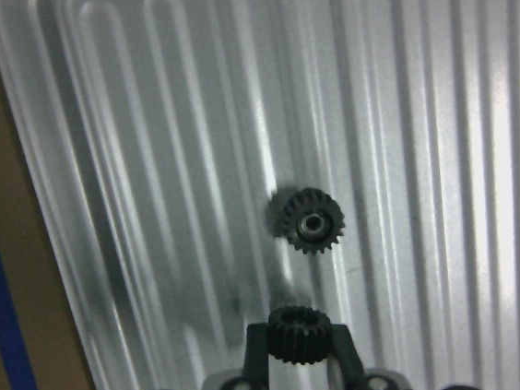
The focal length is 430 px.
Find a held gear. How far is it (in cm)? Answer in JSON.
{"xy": [301, 332], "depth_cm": 13.9}
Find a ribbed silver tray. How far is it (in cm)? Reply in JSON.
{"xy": [135, 160], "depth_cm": 15.0}
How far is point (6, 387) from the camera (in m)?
0.165
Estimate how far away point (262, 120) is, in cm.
15.0
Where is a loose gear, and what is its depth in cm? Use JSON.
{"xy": [311, 219], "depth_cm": 15.1}
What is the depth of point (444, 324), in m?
0.174
